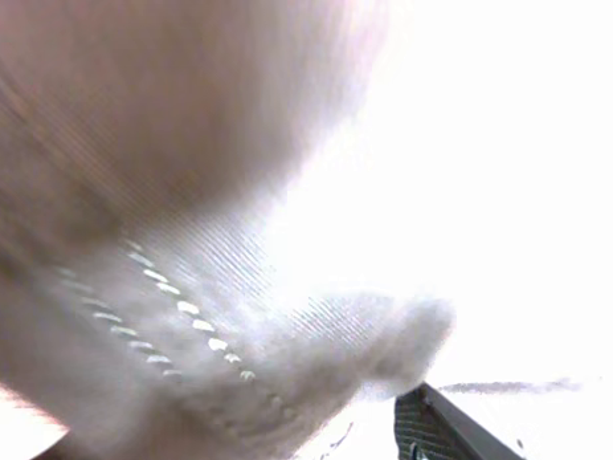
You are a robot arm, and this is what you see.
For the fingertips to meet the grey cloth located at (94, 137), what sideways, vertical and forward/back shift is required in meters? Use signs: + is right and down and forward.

-0.043, -0.050, 0.027

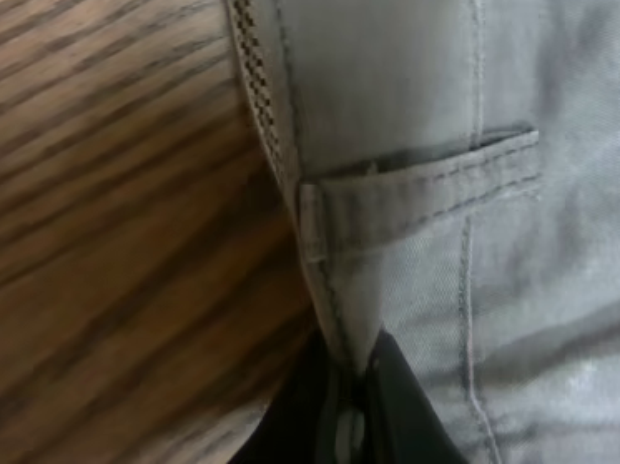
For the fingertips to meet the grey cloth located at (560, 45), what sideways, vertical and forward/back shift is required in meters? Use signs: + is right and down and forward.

0.040, -0.048, 0.030

